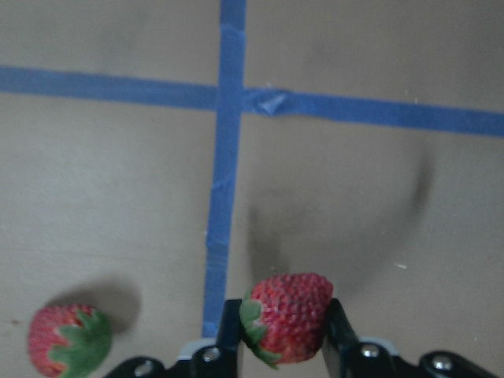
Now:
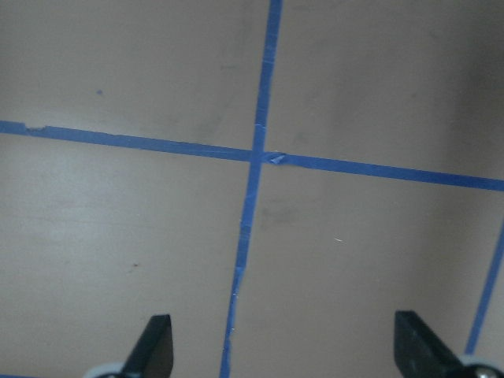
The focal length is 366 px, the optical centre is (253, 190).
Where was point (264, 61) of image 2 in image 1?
out of view
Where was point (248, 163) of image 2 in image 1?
[213, 114]
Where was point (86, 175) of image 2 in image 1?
out of view
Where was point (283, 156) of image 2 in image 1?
[283, 96]
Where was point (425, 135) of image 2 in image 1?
out of view
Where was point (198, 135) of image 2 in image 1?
[101, 57]
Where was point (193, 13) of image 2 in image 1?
out of view
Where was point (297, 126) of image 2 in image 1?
[313, 28]
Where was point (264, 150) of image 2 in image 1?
[245, 83]
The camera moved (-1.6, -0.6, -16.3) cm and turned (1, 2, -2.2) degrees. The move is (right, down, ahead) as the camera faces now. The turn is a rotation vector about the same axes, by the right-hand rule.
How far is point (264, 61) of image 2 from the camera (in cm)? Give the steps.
Same point in image 1: out of view, so can't triangulate
Estimated depth: about 29.4 cm
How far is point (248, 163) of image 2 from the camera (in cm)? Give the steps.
Same point in image 1: (213, 114)
Lens distortion: small
With the camera's turn undone = (213, 114) rotated by (-1, -2, 2.2) degrees = (203, 119)
Parallax in x = 203 - 248 = -45 px
Pixels from centre = 203 - 253 = -50 px
Depth = (focal length * move right - pixels from centre * move ahead) / parallax = (366 * (-1.6) - (-50) * (-16.3)) / (-45) = (-585.6 - 815) / (-45) = -1400.6 / (-45) = 31.1 cm
